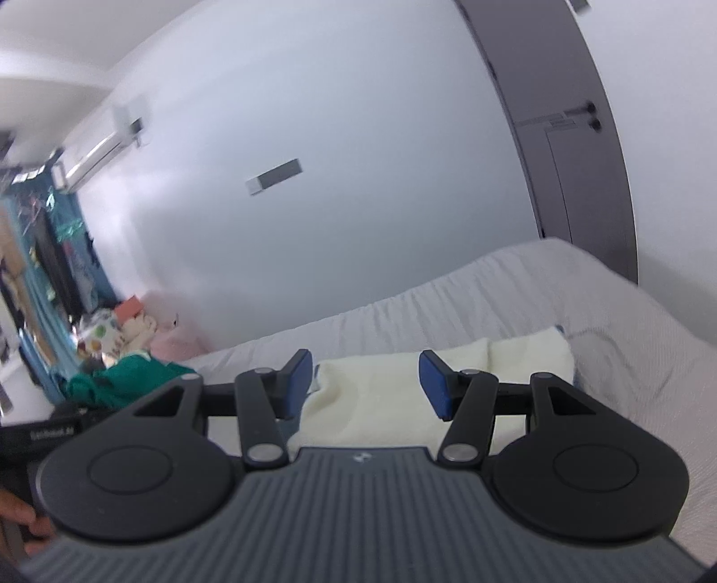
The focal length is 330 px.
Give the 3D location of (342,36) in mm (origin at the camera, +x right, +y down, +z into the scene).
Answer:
(-113, -1372, 1529)

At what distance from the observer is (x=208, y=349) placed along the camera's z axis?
6.648ft

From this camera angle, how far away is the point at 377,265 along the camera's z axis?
1.888m

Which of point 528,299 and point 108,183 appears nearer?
point 528,299

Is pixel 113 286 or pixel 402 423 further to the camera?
pixel 113 286

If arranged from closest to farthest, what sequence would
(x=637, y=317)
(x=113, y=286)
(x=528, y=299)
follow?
(x=637, y=317)
(x=528, y=299)
(x=113, y=286)

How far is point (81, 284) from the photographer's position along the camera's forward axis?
141.3cm

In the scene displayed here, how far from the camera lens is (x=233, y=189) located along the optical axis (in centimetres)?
176.6

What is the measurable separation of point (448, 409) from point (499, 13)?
6.265ft

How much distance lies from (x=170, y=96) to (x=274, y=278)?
1354 millimetres

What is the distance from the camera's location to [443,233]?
1843 mm

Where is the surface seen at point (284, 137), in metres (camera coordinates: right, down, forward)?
(-0.433, -0.777, 1.695)

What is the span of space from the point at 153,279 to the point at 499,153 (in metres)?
2.329

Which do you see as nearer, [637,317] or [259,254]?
[637,317]

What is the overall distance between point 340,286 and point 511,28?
5.681ft

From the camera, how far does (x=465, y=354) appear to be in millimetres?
513

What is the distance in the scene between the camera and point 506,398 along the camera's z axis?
86 millimetres

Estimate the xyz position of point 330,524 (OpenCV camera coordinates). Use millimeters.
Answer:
(-5, 37, 40)

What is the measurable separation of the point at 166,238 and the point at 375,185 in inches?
52.80

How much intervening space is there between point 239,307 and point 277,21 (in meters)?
1.770

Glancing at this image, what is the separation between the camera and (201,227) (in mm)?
1823

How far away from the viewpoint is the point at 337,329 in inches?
37.40

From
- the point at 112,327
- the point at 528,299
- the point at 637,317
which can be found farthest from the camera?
the point at 112,327
